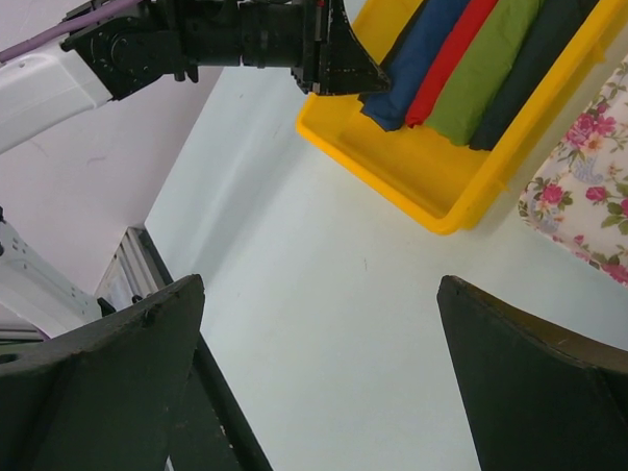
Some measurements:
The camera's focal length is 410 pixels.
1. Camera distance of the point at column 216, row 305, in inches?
24.1 in.
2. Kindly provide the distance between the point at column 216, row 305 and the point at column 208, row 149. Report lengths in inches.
11.3 in.
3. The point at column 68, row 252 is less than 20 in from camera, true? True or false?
False.
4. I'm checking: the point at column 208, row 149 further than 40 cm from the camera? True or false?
True.
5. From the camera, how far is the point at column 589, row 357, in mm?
73 mm.
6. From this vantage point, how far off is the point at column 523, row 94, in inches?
13.2 in.
